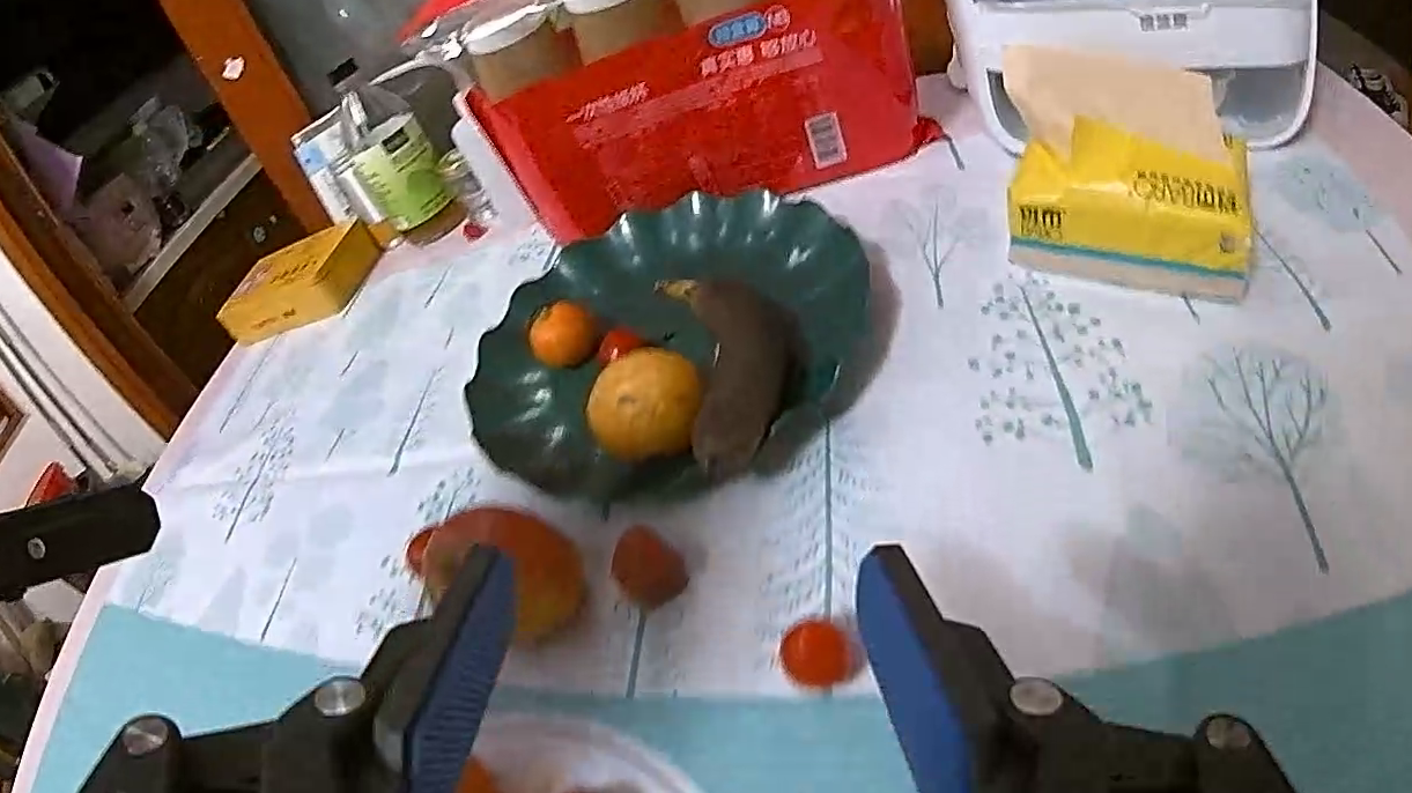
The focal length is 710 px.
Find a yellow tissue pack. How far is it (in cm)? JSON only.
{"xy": [1129, 184], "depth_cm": 29.3}
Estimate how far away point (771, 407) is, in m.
0.312
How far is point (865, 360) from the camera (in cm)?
35.7
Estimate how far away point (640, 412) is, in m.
0.321
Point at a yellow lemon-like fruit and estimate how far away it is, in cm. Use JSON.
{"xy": [647, 398], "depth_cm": 32.0}
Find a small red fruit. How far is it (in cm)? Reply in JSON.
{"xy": [813, 654], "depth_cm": 23.4}
